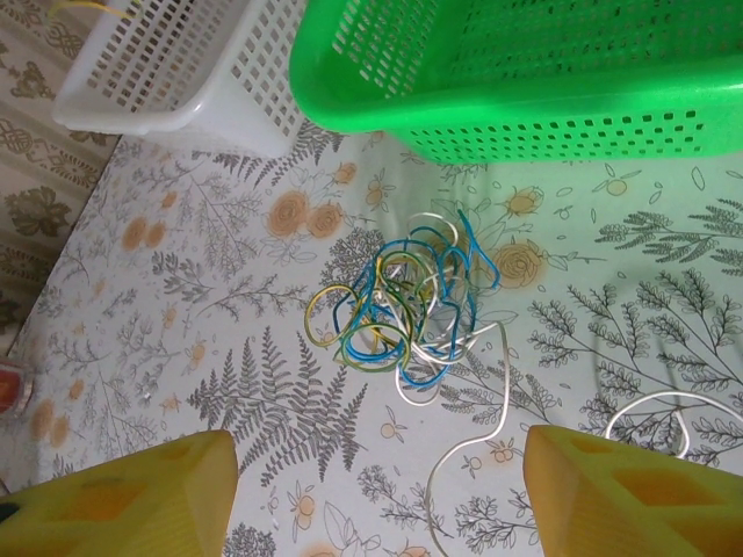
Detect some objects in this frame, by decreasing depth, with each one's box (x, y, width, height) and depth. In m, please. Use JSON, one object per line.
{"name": "white plastic basket", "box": [52, 0, 253, 157], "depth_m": 0.488}
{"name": "green plastic basket", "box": [290, 0, 453, 164], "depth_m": 0.310}
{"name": "white wire", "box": [377, 290, 118, 76], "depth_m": 0.245}

